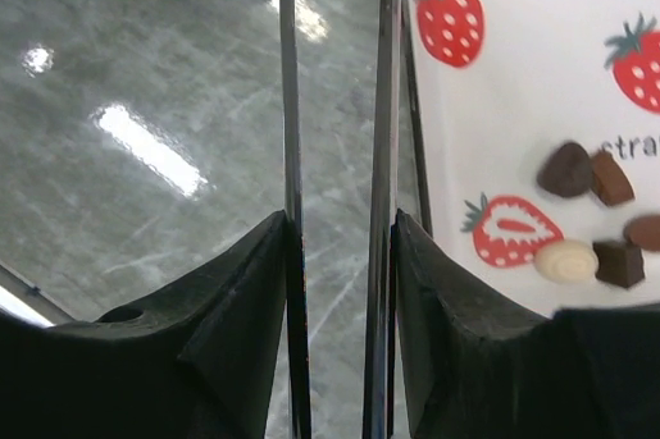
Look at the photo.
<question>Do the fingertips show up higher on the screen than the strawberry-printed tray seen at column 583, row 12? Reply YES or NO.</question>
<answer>NO.</answer>
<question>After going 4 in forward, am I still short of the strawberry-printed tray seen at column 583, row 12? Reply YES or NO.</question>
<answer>YES.</answer>
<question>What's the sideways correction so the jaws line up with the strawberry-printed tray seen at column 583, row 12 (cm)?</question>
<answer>14.3 cm right, approximately.</answer>
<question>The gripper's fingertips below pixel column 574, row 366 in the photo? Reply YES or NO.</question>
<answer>NO.</answer>
